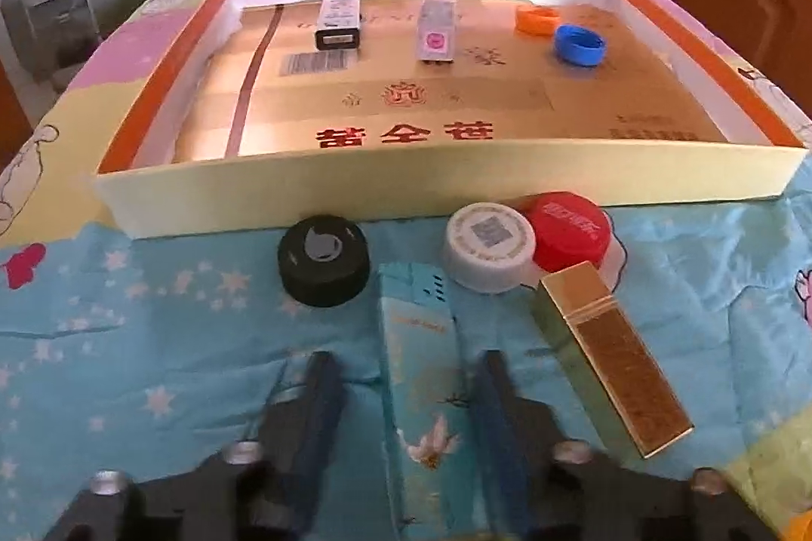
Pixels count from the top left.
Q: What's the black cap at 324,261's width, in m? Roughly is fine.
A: 0.03 metres
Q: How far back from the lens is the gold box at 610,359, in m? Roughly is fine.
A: 0.11 metres
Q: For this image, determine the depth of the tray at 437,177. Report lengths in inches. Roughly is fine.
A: 6 inches
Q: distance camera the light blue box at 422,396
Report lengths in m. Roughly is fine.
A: 0.11 metres
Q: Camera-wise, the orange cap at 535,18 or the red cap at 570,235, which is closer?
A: the red cap
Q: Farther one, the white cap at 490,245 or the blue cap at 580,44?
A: the blue cap
